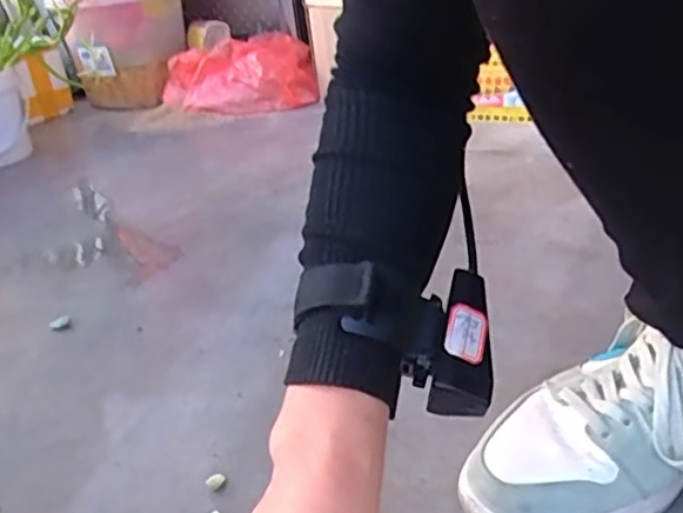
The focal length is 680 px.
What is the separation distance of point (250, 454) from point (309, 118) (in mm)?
782

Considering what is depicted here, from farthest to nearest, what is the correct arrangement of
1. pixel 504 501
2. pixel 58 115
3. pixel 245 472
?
pixel 58 115 → pixel 245 472 → pixel 504 501

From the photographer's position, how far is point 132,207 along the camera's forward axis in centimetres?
92.3

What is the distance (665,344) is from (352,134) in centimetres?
20.8

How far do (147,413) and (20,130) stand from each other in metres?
0.851

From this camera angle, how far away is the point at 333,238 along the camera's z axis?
32.5 centimetres

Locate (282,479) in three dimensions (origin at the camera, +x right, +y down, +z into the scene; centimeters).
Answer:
(-2.6, 9.8, 30.1)

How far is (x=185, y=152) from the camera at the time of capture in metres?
1.113

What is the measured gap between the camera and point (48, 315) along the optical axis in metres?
0.674

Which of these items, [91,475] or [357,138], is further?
[91,475]

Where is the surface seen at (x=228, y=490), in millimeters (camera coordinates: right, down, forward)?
(-72, 148, 432)

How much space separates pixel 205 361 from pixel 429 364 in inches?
11.37

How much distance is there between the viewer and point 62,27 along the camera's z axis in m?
1.287

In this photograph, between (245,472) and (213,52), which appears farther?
(213,52)

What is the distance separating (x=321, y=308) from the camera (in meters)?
0.310

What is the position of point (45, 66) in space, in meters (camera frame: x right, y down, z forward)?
(-0.600, -0.385, 1.380)

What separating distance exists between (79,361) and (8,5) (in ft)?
3.312

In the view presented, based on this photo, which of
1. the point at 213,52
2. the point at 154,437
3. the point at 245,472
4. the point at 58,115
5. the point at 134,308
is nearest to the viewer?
the point at 245,472

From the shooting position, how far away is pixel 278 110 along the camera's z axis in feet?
4.117

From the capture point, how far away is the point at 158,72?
138.5 centimetres

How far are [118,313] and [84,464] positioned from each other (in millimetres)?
215

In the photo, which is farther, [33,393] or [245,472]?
[33,393]

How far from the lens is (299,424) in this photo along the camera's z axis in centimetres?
30.3
